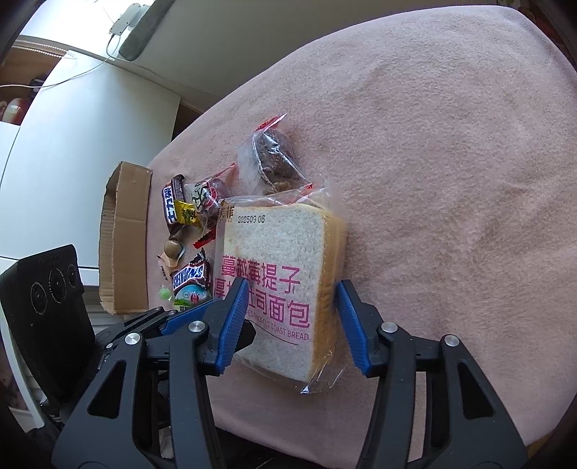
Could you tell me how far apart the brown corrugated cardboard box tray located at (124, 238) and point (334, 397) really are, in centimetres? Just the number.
34.0
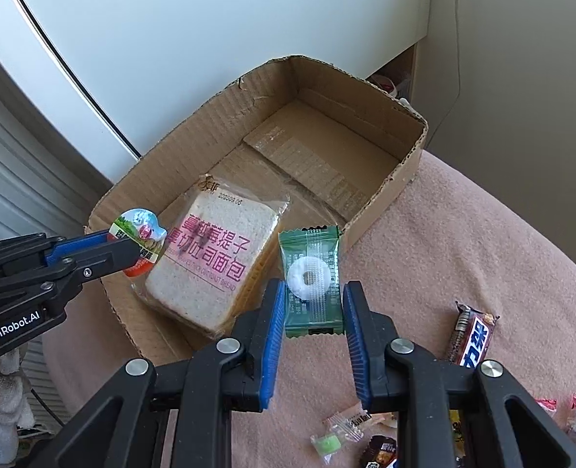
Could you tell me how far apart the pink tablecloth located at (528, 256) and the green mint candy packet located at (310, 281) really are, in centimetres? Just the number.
20.3
